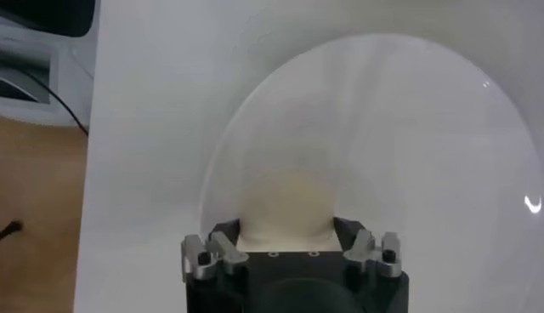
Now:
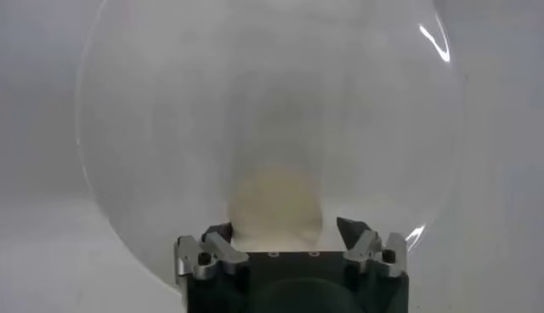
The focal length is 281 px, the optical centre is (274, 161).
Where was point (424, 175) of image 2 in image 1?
[501, 273]
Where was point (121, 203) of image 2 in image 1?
hidden
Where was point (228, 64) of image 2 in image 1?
[327, 161]
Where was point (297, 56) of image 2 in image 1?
[388, 155]
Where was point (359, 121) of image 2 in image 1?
[439, 216]
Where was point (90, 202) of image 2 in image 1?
hidden
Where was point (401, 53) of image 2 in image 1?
[487, 156]
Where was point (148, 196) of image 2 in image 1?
hidden
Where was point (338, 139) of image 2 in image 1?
[419, 232]
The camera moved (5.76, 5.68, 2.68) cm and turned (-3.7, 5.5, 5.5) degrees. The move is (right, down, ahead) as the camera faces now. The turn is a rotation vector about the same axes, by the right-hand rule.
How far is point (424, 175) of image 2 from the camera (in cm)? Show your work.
Same point in image 1: (501, 273)
Lens distortion: small
Corrected for the turn = (501, 273) rotated by (3.7, -5.5, -5.5) degrees = (463, 227)
Shift in y = 227 - 175 = 52 px
Pixels from centre = 227 - 161 = 66 px
Depth = (focal length * move down - pixels from centre * move ahead) / shift = (281 * 5.68 - 66 * 2.68) / 52 = (1596.08 - 176.88) / 52 = 1419.2 / 52 = 27.3 cm
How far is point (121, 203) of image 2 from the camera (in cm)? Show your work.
Same point in image 1: hidden, so can't triangulate
Estimated depth ~ 20.3 cm
